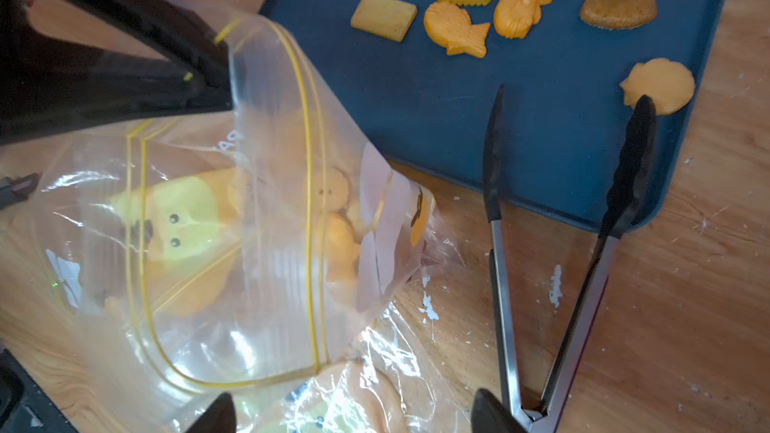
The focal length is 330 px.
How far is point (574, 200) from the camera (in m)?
0.24
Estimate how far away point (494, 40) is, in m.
0.28
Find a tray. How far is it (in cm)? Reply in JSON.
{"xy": [554, 141], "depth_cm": 25.4}
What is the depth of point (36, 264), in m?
0.34
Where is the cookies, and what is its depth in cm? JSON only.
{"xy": [457, 28], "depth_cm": 27.9}
